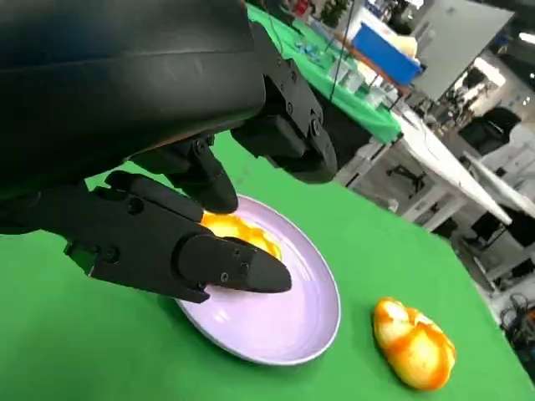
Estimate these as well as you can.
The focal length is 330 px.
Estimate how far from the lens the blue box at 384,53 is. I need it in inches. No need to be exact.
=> 41 inches
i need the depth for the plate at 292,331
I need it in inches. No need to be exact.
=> 12 inches
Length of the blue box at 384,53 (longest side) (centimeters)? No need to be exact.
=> 23 centimeters
